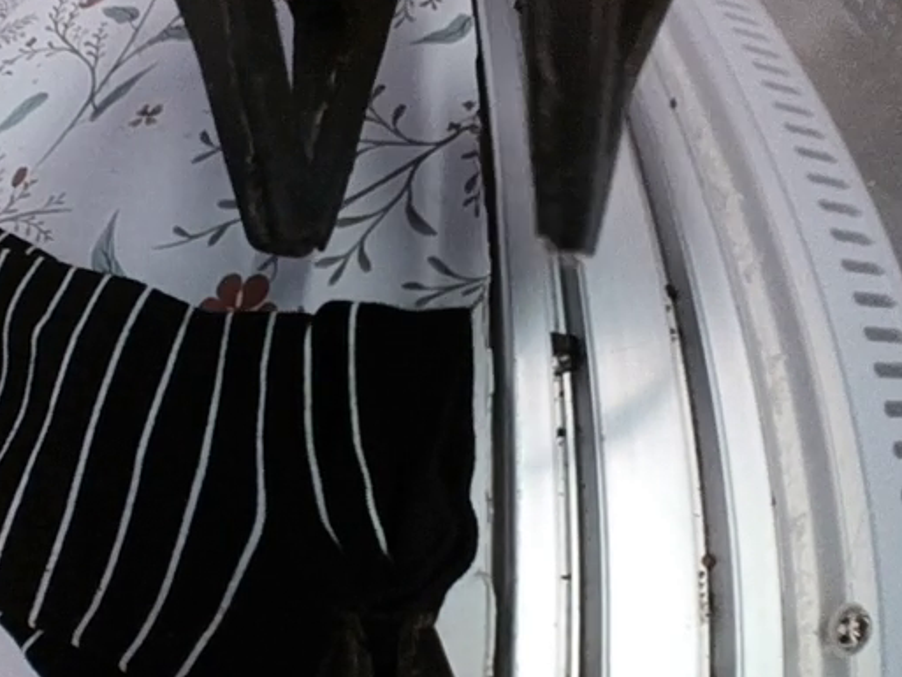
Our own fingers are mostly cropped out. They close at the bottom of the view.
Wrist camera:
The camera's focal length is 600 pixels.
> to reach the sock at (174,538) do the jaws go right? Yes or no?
no
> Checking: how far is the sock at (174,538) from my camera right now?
Close to 0.105 m.
